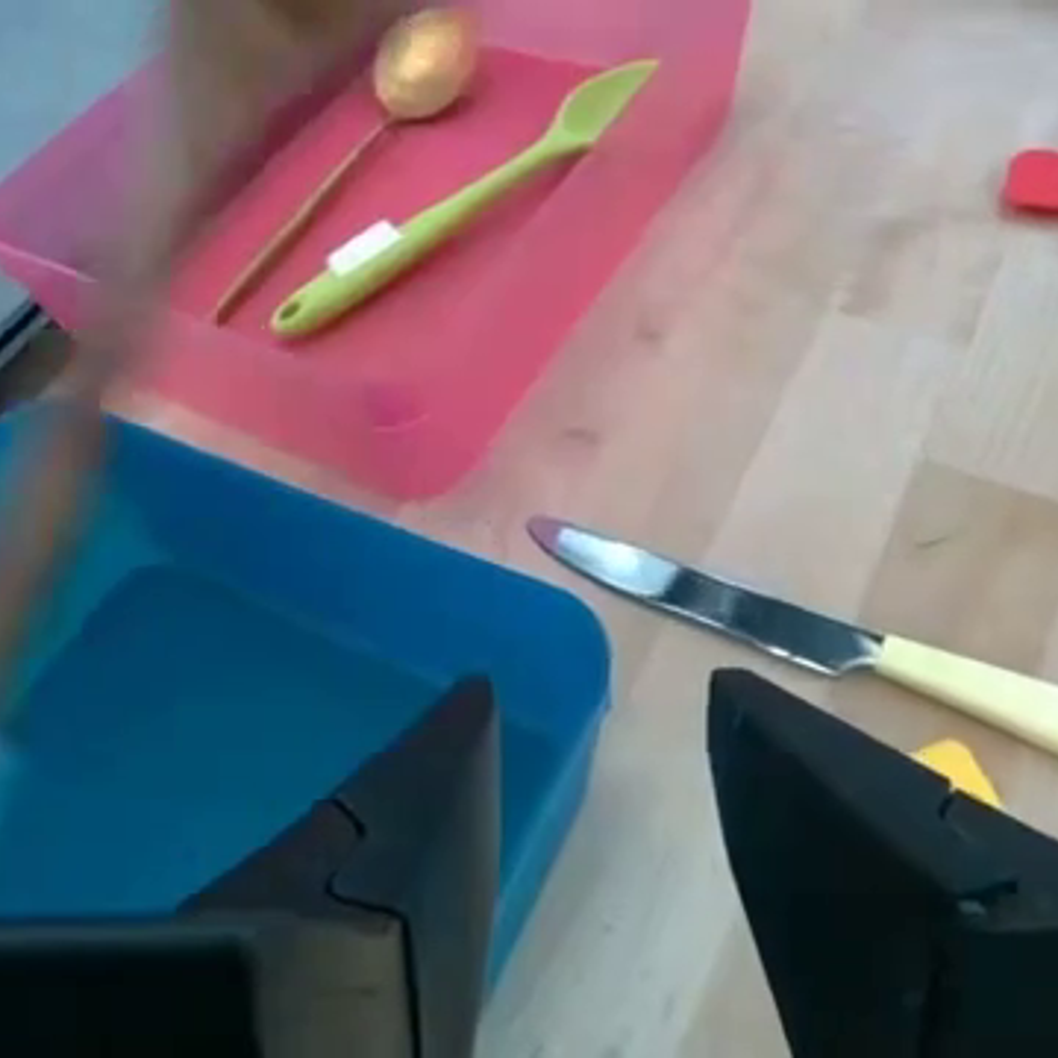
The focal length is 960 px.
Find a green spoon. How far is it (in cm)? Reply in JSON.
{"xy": [386, 251], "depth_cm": 35.3}
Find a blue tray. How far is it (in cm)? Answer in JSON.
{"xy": [260, 630], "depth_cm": 28.8}
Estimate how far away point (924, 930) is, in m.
0.061
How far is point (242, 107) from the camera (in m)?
0.396
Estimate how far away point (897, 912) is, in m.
0.064
